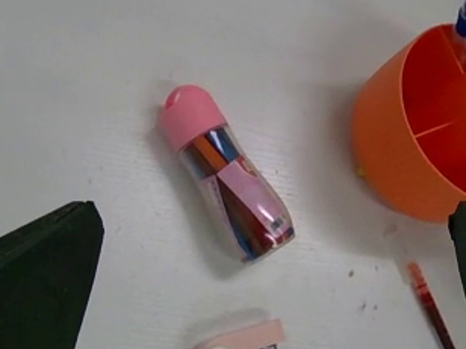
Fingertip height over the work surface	27 centimetres
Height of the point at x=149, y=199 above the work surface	0 centimetres
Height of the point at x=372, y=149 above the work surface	5 centimetres
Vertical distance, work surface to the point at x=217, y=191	3 centimetres
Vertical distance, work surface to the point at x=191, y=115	4 centimetres
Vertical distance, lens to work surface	41 centimetres
